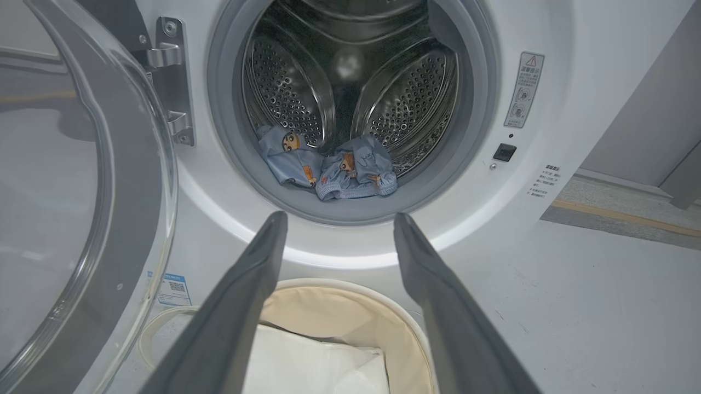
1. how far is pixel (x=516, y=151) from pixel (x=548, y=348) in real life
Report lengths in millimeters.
625mm
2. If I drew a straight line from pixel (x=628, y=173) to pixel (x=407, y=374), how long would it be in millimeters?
1846mm
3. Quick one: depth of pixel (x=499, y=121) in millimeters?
318mm
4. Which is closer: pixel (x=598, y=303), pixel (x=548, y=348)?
pixel (x=548, y=348)
